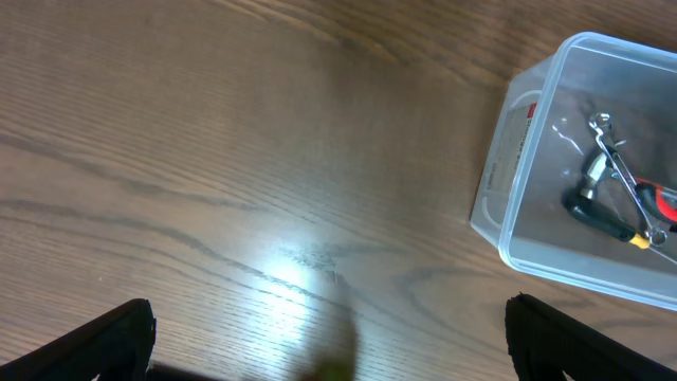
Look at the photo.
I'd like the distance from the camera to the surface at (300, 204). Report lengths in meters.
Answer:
About 0.357 meters.
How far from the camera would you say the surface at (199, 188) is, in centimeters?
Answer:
About 35.4 centimeters.
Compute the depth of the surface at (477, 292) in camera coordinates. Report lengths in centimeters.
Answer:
About 37.0 centimeters.
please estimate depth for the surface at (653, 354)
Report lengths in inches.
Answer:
About 15.0 inches.
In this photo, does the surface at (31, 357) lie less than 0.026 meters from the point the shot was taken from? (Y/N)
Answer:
N.
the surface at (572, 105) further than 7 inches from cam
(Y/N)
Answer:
Y.
